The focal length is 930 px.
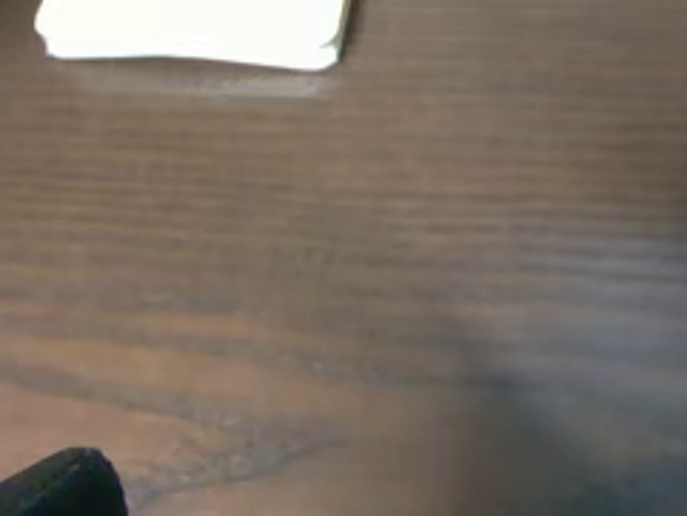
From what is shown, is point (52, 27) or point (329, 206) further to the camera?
point (52, 27)

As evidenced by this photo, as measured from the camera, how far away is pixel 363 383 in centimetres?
20.6

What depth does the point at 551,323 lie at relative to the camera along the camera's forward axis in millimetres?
203

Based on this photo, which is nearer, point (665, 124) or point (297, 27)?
point (665, 124)

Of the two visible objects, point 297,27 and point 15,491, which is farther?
point 297,27

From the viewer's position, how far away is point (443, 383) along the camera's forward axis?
202 mm

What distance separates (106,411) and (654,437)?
0.380ft

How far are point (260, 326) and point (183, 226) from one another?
34 millimetres

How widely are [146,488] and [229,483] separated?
0.017 m

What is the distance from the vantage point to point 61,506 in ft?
0.314

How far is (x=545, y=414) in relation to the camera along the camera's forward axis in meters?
0.194

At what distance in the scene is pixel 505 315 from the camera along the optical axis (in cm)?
20.6

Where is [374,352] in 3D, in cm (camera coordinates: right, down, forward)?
(0.8, 2.0, 20.9)

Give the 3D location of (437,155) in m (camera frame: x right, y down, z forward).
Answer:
(0.024, -0.025, 0.230)

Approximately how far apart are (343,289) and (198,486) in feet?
0.165

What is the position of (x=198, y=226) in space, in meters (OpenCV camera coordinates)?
(-0.033, -0.008, 0.234)

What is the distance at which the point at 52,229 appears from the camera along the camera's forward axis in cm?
24.1

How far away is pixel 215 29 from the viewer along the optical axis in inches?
9.76

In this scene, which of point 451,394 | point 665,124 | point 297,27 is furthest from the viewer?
point 297,27

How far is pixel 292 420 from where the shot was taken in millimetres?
206

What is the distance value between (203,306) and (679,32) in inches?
5.47

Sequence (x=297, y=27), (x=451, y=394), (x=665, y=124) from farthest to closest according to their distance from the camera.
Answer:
(x=297, y=27) → (x=665, y=124) → (x=451, y=394)

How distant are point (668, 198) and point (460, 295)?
0.055m
